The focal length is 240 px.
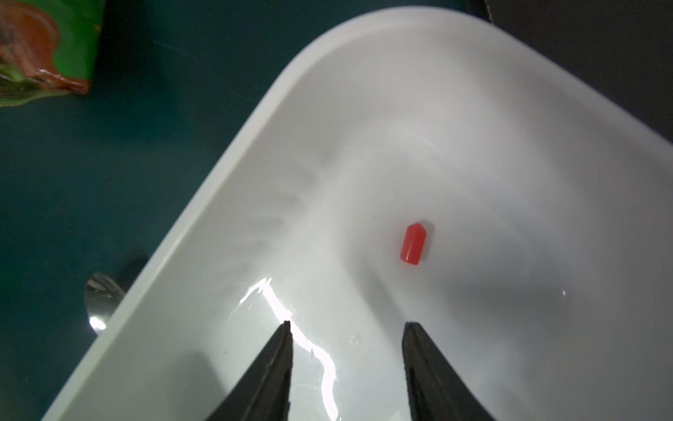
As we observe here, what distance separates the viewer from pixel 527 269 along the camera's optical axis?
12.4 centimetres

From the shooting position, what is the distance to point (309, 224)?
0.14 metres

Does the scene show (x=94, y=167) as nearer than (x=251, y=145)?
No

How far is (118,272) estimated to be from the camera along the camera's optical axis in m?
0.16

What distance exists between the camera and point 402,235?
0.440 feet

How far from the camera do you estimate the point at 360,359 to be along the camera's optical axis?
137 mm

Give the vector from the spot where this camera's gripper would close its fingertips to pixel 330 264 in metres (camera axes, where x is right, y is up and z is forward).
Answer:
(-0.007, 0.019, 0.044)

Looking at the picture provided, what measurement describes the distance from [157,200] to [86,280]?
75 millimetres

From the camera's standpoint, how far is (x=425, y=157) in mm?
132

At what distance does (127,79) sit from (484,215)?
245 millimetres

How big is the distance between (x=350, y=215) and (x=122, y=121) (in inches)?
6.71

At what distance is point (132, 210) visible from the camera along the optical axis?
161 millimetres

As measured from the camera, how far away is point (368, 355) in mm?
136

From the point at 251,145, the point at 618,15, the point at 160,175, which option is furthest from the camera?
the point at 160,175

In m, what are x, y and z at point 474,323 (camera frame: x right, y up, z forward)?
(0.073, -0.059, 0.128)

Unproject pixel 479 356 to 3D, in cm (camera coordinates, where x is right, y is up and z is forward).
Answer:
(7.4, -7.5, 12.7)

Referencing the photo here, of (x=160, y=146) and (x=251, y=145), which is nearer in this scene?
(x=251, y=145)

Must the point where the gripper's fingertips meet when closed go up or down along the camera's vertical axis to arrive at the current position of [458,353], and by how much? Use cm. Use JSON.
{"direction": "down", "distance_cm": 2.4}

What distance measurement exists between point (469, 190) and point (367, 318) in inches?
3.44

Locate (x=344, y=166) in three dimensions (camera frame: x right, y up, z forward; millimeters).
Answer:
(2, 22, 138)

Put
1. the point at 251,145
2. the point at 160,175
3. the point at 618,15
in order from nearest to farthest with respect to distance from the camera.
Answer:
1. the point at 251,145
2. the point at 618,15
3. the point at 160,175

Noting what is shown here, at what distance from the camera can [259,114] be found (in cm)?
7.7

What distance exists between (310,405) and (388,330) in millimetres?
63

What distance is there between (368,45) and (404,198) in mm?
79

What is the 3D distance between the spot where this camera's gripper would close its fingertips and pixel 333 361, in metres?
0.06

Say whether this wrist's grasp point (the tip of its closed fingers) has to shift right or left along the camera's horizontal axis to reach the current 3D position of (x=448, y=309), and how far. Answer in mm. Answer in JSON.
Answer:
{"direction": "right", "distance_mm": 59}

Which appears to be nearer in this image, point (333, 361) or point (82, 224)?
point (333, 361)
